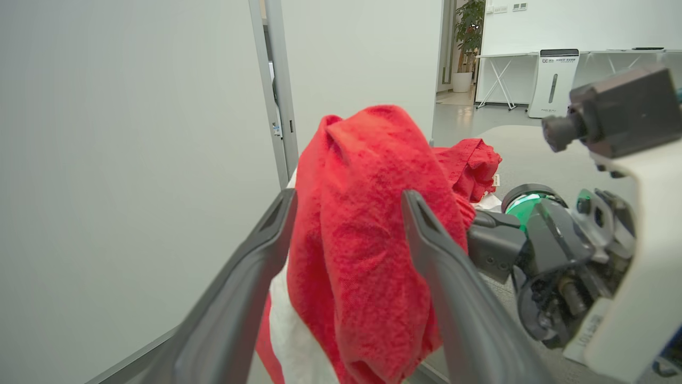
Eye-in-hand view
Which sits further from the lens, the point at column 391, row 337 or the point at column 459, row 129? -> The point at column 459, row 129
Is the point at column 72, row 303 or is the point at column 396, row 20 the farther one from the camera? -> The point at column 396, row 20
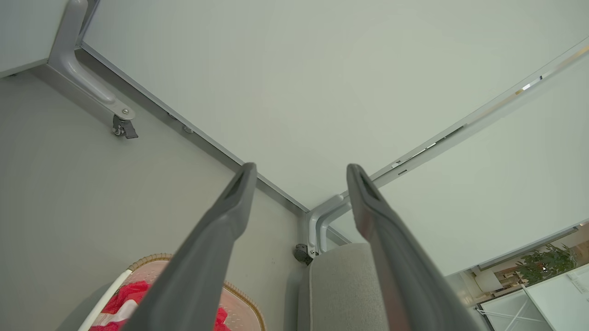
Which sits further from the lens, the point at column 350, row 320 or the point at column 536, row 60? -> The point at column 536, row 60
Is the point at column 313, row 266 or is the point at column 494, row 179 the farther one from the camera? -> The point at column 494, row 179
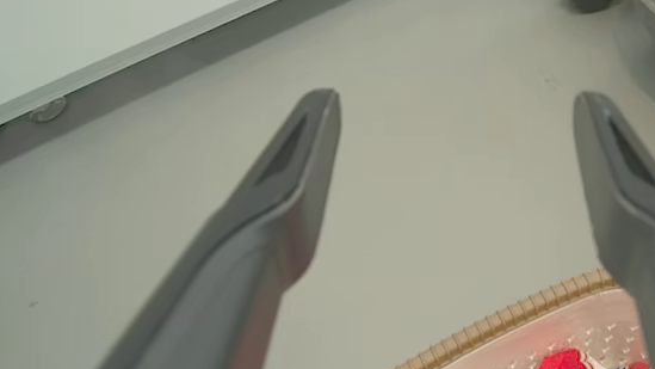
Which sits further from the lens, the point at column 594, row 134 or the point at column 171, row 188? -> The point at column 171, row 188
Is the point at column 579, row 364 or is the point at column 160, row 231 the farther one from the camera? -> The point at column 160, row 231
